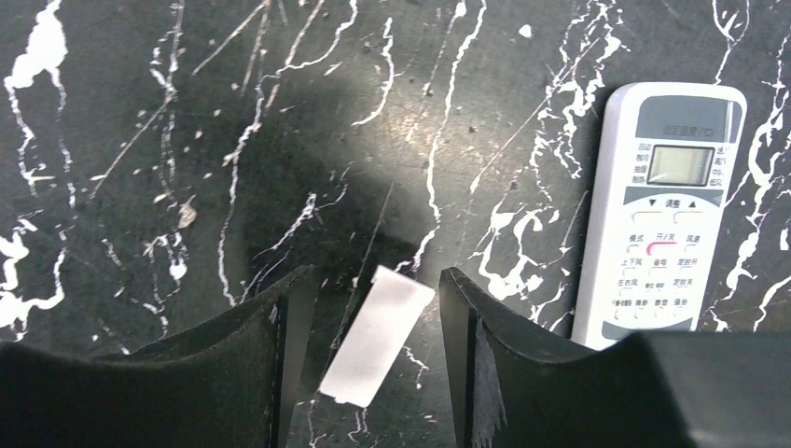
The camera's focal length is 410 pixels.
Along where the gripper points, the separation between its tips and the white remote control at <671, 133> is 4.4 cm.
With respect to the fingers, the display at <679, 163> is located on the right.
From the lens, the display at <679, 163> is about 15.9 cm away.
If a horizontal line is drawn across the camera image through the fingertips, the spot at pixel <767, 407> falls below it.
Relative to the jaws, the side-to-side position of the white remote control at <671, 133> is 11.5 cm right.
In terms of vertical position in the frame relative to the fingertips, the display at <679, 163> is further up.
